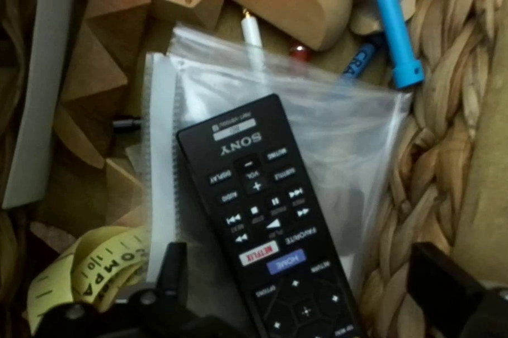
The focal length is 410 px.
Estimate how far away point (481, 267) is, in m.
0.146
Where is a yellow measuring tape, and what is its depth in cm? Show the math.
Pixel: (98, 266)
Edges: (30, 327), (145, 228)
Size in pixels = √((145 − 30)² + (327 − 228)²) = 152 px
Real size ≈ 5.1 cm
Distance = focal length × real size / size in pixels = 410 × 5.1 / 152 = 13.8 cm
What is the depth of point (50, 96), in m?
0.156
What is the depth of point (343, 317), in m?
0.168
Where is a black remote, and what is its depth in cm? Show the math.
Pixel: (239, 148)
Edges: (225, 253), (323, 216)
Size in pixels = √((323 − 225)² + (253 − 216)²) = 105 px
Real size ≈ 4.2 cm
Distance = focal length × real size / size in pixels = 410 × 4.2 / 105 = 16.4 cm
